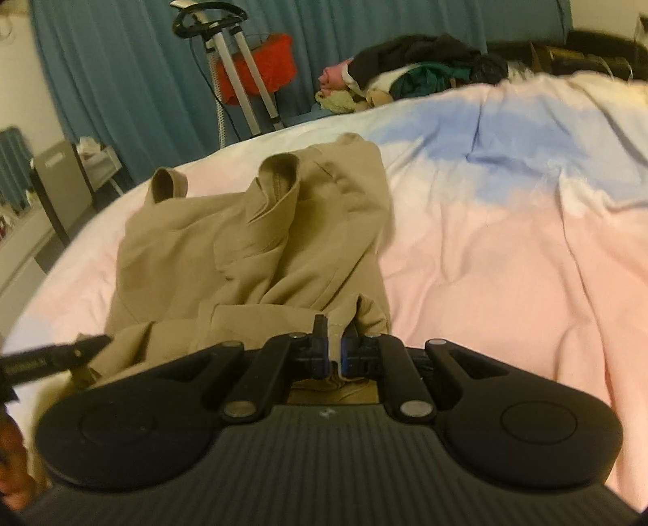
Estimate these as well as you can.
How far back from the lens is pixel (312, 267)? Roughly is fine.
16 centimeters
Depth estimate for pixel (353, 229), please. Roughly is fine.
18 centimeters
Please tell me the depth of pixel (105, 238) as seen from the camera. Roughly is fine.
39 centimeters
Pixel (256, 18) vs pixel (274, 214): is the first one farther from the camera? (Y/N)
Y
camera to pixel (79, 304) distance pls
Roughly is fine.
28 centimeters
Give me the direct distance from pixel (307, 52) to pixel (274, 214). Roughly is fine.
138 centimeters
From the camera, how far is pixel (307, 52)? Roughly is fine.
120 centimeters
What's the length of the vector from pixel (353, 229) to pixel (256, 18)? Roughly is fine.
145 centimeters
